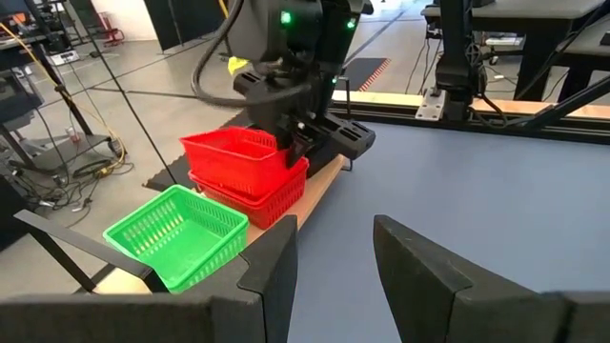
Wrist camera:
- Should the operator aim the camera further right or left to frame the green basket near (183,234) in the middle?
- left
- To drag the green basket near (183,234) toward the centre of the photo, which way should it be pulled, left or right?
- right
